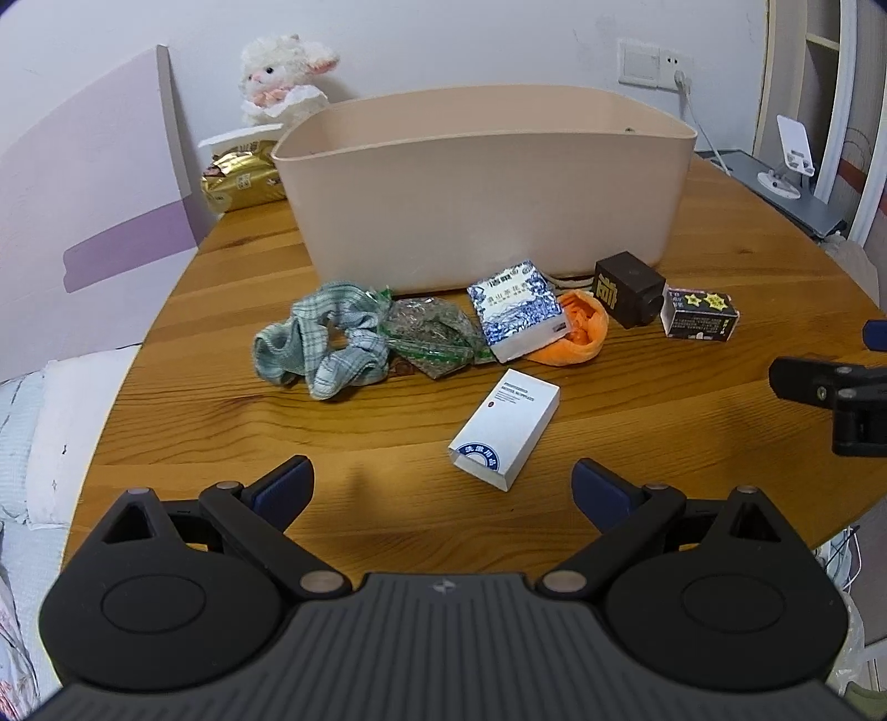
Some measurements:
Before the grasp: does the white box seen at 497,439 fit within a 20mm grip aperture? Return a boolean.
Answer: False
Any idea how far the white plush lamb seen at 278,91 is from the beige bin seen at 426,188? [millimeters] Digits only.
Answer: 436
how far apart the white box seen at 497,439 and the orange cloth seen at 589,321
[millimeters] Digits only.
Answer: 90
